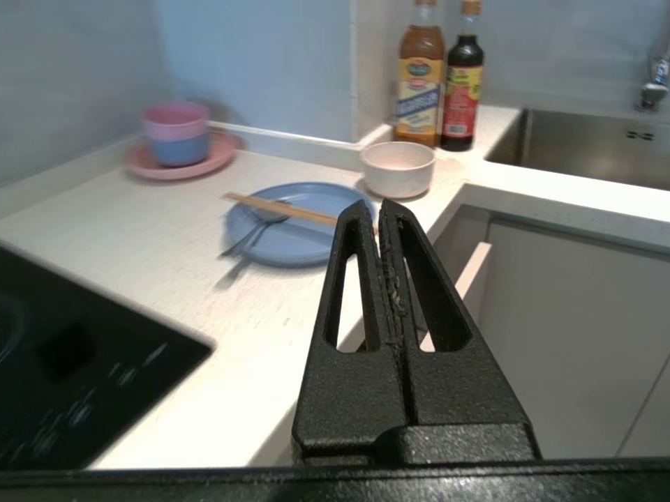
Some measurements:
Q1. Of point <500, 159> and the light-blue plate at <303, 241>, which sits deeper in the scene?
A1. That would be point <500, 159>.

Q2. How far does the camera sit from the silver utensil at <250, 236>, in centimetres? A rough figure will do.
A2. It's 59 centimeters away.

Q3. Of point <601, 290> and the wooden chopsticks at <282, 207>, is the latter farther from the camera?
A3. No.

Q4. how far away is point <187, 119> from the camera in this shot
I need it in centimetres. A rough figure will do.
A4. Somewhere near 79 centimeters.

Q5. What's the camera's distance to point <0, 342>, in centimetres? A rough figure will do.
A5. It's 44 centimeters away.

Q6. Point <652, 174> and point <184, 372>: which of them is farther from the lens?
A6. Point <652, 174> is further.

